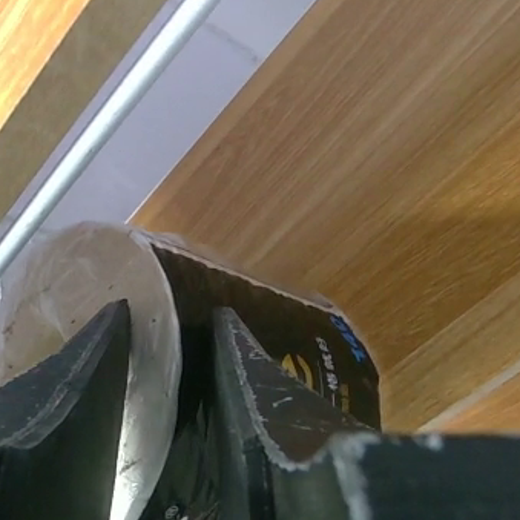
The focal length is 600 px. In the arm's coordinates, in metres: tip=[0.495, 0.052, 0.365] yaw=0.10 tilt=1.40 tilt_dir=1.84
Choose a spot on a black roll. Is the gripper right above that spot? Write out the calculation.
Black roll: at (281, 338)
Spot straight below the gripper: (170, 319)
Gap right in the image: about 0.005 m
Gap up in the image: about 0.003 m
Image right, in the arm's axes = (cos(yaw), sin(yaw)) = (cos(0.10), sin(0.10)) = (0.995, 0.100)
Image up, in the arm's axes = (-sin(yaw), cos(yaw)) = (-0.100, 0.995)
Move = gap right * image right + gap up * image up = 0.005 * (0.995, 0.100) + 0.003 * (-0.100, 0.995) = (0.005, 0.003) m
Target = tip + move = (0.495, 0.052) + (0.005, 0.003) = (0.500, 0.055) m
Distance to move = sqrt(0.005^2 + 0.003^2) = 0.006 m
Lined up (within 0.02 m)? 0.006 < 0.02, so yes
